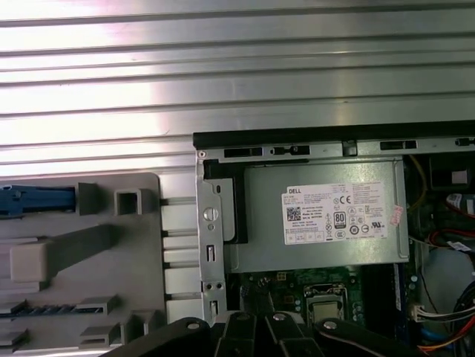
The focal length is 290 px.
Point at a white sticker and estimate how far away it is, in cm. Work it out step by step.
Location: (335, 212)
Edge pixels: (282, 216), (385, 209)
Span in pixels = √((385 − 282)² + (216 − 209)²) = 103 px
Actual span ≈ 7.7 cm
Depth = focal length × actual span / span in pixels = 290 × 7.7 / 103 = 21.7 cm
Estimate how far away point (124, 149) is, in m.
0.372
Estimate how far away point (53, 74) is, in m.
0.373
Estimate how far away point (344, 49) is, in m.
0.382
